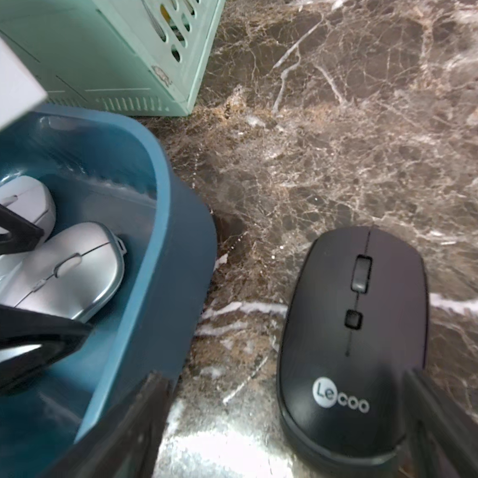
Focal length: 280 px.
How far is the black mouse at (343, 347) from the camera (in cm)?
10.7
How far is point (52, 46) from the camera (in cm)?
16.6
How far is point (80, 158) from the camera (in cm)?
19.6
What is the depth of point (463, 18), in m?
0.17
